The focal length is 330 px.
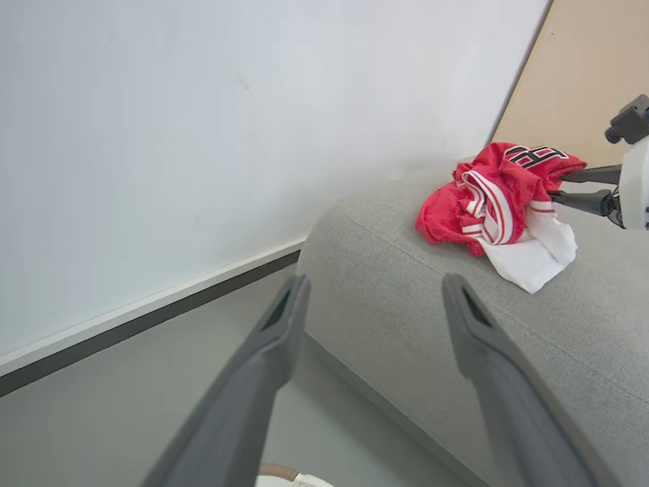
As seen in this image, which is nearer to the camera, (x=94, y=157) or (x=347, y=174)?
(x=94, y=157)

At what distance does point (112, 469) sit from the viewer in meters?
0.449

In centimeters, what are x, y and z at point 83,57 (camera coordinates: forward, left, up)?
(39.7, 26.7, 20.7)

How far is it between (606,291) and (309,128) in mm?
588

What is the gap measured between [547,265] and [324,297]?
31.5cm

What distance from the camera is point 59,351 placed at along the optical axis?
53.1cm

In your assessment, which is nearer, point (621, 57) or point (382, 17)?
point (382, 17)

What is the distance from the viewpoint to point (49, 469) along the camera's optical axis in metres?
0.436

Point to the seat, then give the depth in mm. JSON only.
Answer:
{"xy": [399, 311], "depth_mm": 420}

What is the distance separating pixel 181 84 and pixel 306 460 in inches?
22.72

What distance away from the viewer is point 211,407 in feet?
0.215

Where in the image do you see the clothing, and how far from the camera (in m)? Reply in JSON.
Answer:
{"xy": [495, 196], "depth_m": 0.396}

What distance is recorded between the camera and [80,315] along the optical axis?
0.544 meters

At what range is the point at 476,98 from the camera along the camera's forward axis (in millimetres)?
1219

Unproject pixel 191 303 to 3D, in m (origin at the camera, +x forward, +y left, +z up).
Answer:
(0.697, 0.265, -0.122)

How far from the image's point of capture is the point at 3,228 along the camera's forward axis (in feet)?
1.378

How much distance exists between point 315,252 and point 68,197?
32.6cm

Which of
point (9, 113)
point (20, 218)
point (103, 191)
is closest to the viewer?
point (9, 113)

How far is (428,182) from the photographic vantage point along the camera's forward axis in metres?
0.561
